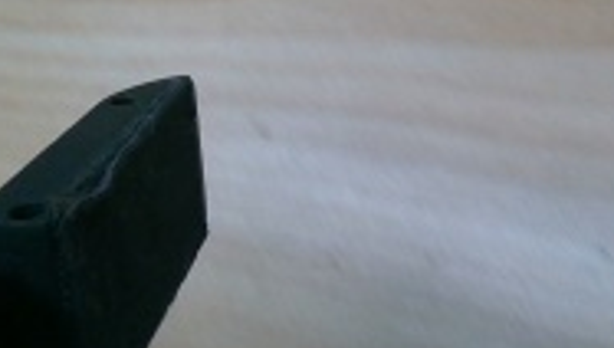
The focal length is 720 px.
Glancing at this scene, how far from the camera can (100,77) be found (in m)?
0.17

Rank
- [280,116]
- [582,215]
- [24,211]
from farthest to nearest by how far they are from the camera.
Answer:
[280,116], [582,215], [24,211]

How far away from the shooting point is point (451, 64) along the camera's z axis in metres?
0.16

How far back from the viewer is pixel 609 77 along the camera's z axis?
5.95 inches

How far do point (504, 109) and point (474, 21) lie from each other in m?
0.03

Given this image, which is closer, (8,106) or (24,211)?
(24,211)

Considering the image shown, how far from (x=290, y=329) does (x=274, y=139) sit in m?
0.04

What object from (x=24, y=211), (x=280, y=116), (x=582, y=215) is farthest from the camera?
(x=280, y=116)

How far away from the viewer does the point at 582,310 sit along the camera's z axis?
0.13 meters

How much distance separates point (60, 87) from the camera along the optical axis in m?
0.17

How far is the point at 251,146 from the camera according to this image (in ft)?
0.52

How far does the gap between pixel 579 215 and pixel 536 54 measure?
1.61 inches

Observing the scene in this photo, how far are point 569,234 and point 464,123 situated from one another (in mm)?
33

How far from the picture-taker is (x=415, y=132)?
153 millimetres

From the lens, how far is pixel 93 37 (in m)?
0.18

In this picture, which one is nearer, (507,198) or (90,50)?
(507,198)

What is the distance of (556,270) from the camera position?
0.13 metres

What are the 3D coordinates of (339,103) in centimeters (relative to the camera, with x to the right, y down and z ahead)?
(0.8, -1.6, 15.9)

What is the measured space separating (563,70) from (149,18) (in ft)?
0.33

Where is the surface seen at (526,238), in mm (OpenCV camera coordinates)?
(43, 13, 137)

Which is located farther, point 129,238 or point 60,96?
point 60,96

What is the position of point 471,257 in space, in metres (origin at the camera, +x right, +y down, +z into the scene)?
(0.032, 0.016, 0.138)

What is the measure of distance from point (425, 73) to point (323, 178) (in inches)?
1.34
